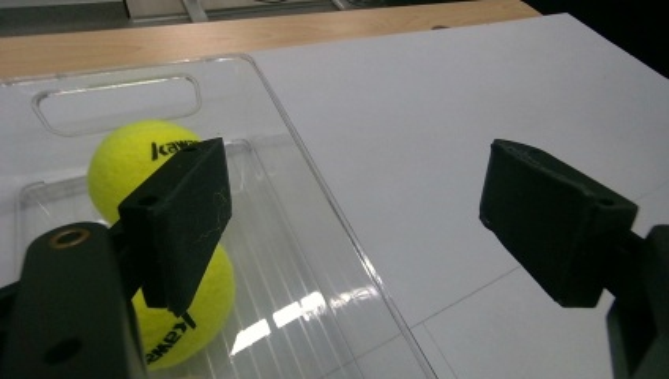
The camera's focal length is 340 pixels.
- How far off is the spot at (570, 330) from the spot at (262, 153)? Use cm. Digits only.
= 24.8
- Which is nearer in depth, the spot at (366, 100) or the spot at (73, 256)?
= spot at (73, 256)
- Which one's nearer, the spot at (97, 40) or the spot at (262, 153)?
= spot at (262, 153)
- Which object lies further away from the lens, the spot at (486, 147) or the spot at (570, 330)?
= spot at (486, 147)
